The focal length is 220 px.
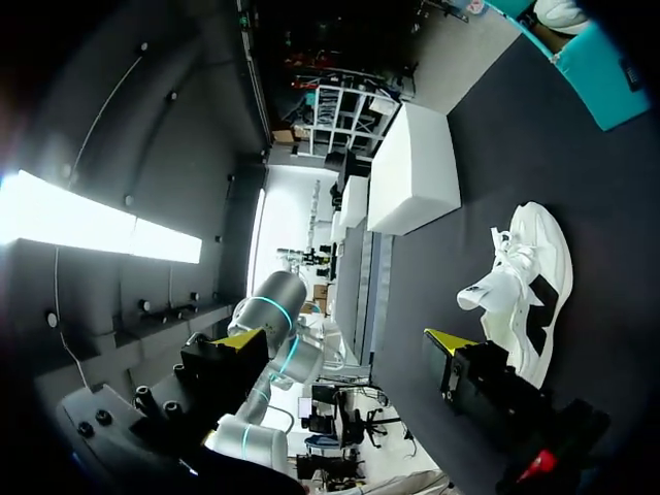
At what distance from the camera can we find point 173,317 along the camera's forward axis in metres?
2.388

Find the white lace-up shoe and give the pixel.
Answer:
(521, 290)

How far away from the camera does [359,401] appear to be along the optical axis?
3.508m

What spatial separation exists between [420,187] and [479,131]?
21.4 centimetres

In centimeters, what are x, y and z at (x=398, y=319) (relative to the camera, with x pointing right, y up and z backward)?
(20.2, -24.9, -78.1)

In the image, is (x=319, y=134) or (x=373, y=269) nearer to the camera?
(x=373, y=269)

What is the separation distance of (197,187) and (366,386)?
4.027m

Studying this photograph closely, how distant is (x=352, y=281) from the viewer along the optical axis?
5.829ft

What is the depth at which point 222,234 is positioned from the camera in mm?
4382

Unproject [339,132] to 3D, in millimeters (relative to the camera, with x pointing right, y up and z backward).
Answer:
(-119, 2542, -4042)

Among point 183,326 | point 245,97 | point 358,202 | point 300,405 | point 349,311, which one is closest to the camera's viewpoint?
point 358,202

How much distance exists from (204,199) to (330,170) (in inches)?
109.17

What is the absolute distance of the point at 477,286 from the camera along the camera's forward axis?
22.0 cm

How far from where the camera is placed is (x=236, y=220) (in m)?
4.460

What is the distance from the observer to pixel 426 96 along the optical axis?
2052 millimetres

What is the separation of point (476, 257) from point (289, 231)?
443.8 cm

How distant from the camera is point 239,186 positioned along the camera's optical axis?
14.826 ft

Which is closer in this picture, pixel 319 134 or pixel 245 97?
pixel 245 97
